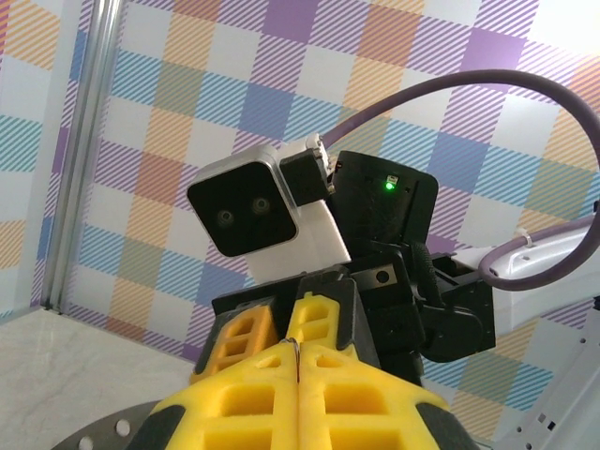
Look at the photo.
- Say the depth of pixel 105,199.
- 744 millimetres
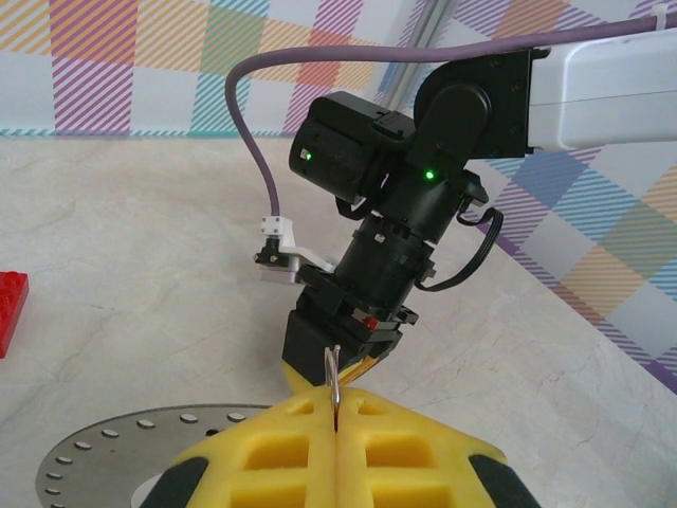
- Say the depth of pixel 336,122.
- 282 millimetres
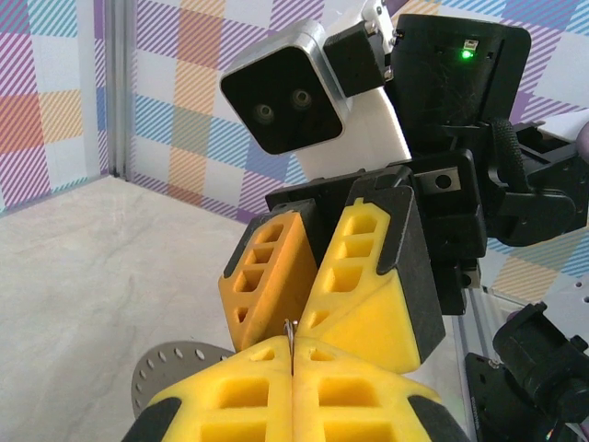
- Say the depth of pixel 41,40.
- 574 millimetres
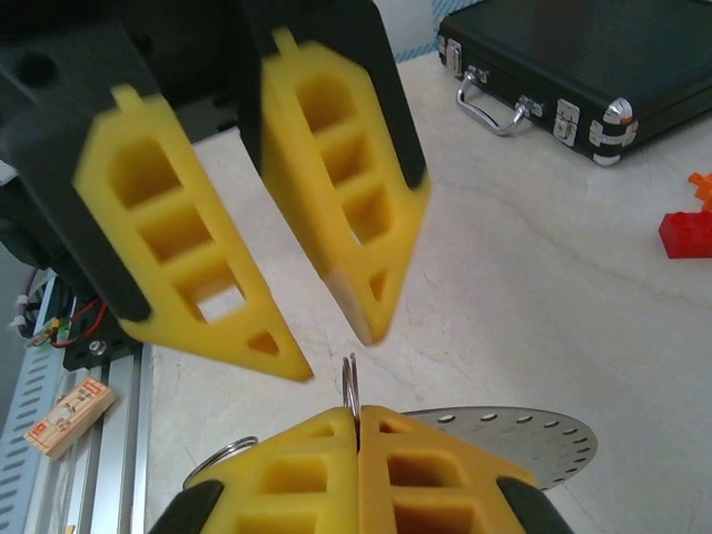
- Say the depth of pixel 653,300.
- 317 millimetres
